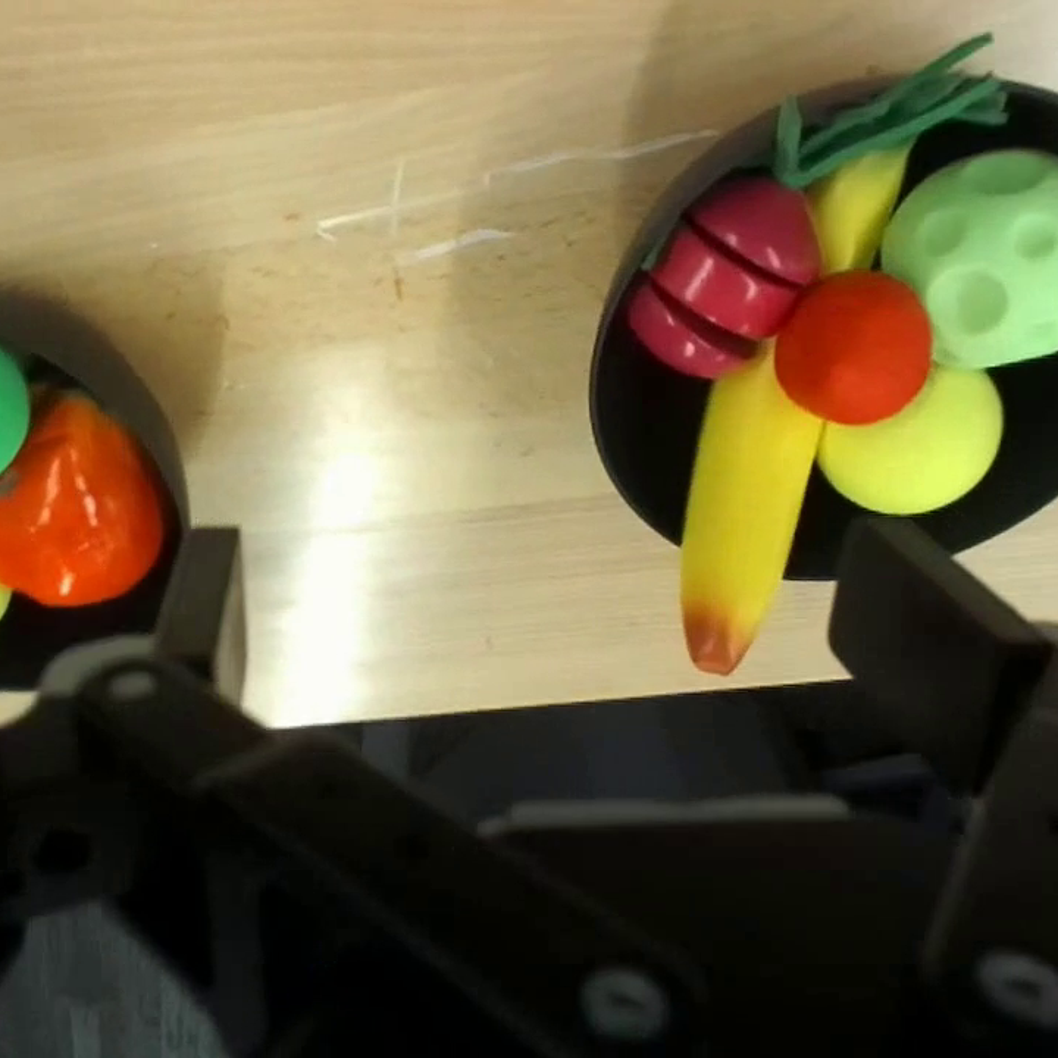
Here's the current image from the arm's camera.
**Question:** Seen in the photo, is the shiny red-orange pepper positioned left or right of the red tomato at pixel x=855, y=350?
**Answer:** Left.

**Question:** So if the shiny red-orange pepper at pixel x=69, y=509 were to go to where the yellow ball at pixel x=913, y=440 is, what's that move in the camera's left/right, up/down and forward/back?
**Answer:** Right 28 cm, up 2 cm, back 4 cm.

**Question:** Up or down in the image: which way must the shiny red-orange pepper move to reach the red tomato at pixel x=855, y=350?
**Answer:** Up.

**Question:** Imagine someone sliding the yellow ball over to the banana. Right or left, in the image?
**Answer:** Left.

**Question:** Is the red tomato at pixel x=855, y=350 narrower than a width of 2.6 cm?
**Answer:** No.

